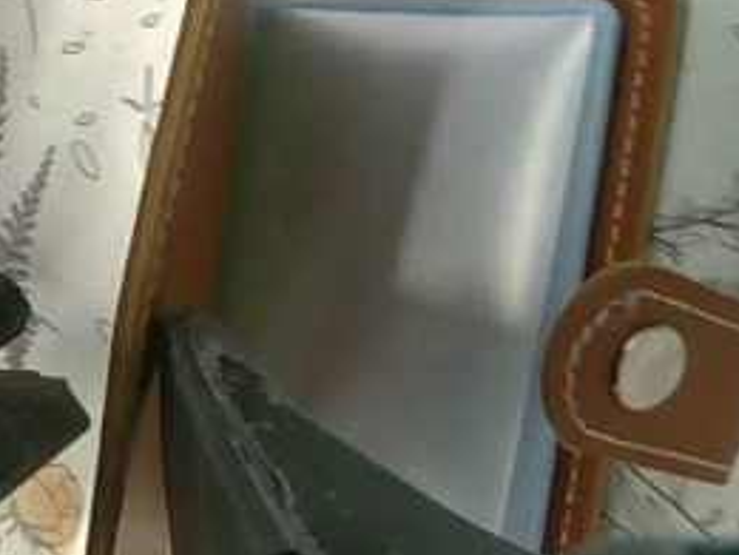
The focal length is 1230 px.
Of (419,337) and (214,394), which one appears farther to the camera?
(419,337)

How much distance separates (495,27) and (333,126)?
31 millimetres

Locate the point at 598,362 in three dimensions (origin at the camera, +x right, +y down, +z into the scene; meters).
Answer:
(0.028, 0.011, 0.173)

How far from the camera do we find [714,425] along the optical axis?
168 millimetres

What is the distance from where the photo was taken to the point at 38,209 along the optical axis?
0.802ft

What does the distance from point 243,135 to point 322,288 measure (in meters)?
0.03

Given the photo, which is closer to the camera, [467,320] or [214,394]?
[214,394]

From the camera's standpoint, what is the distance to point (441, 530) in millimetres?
85

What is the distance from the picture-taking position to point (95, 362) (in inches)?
9.21

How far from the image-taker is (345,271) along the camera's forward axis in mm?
201

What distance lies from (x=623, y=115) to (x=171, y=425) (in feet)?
0.26

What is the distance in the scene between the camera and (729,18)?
0.568ft

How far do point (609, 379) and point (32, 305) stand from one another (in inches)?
4.75

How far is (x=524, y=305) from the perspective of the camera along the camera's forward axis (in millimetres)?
186

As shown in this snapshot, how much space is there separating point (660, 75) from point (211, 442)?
10.0 centimetres

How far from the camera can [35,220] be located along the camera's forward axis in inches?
9.62

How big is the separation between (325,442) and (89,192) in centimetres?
14.7

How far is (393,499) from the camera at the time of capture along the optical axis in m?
0.09

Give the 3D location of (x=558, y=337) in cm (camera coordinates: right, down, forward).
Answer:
(2.4, 0.8, 17.5)

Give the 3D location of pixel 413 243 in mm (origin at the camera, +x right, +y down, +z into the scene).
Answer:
(6, -5, 195)
